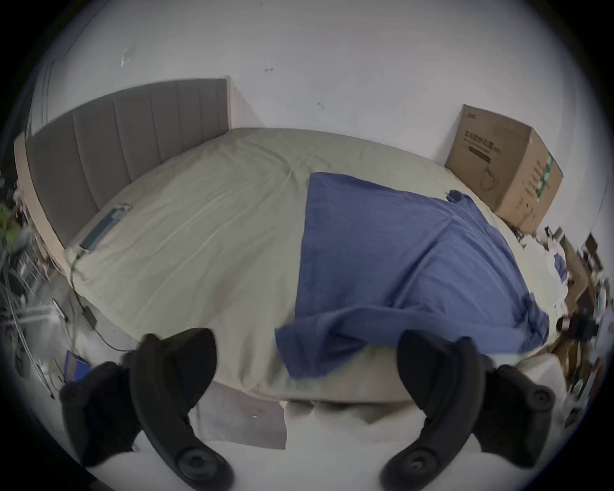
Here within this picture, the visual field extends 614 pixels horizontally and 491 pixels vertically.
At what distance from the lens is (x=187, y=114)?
0.562 metres

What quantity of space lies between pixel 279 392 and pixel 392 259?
225 millimetres

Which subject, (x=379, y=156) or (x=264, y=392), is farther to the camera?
(x=379, y=156)

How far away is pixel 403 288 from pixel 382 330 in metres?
0.102

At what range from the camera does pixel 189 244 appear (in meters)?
0.247

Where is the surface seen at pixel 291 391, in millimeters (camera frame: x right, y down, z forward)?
(-14, 134, 133)

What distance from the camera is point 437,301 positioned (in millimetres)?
207

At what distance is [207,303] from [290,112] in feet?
3.824

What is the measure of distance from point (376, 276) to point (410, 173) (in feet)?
1.889

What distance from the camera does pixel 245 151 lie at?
1.847 feet

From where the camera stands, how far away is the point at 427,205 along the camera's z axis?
422 mm

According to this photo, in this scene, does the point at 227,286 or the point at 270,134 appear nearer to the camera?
the point at 227,286

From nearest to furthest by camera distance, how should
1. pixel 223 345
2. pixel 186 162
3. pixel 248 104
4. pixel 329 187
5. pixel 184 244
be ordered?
pixel 223 345, pixel 184 244, pixel 329 187, pixel 186 162, pixel 248 104

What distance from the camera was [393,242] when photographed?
0.939 ft

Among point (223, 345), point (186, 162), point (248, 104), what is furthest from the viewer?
point (248, 104)

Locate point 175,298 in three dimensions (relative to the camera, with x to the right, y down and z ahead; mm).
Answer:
(-163, 64, 181)

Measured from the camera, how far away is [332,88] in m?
0.796

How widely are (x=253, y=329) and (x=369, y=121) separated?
3.985 feet

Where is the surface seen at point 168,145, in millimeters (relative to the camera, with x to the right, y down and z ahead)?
(-570, -413, 525)

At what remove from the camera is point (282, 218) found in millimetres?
308

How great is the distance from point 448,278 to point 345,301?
191mm

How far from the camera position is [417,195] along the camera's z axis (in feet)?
1.448

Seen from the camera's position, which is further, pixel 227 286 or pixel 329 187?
pixel 329 187
